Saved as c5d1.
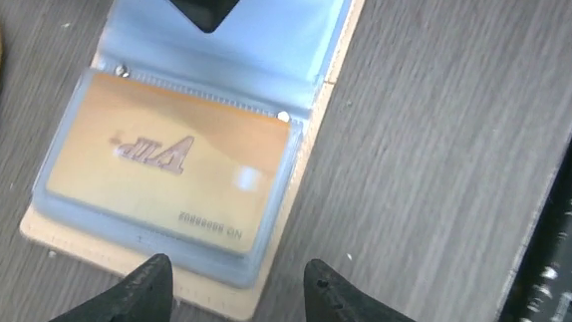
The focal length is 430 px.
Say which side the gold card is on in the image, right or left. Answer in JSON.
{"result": "left"}
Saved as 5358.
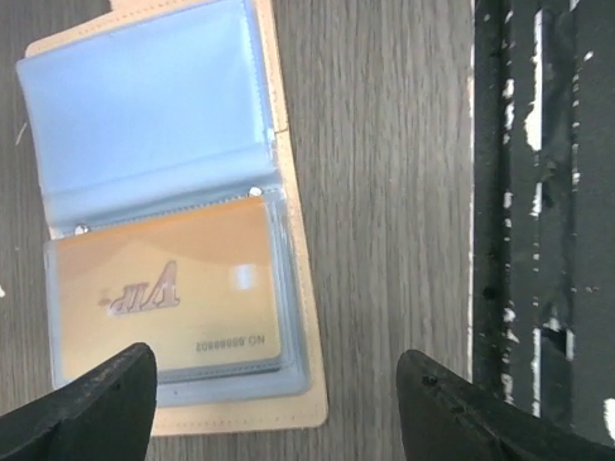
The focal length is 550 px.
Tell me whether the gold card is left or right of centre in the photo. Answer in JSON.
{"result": "left"}
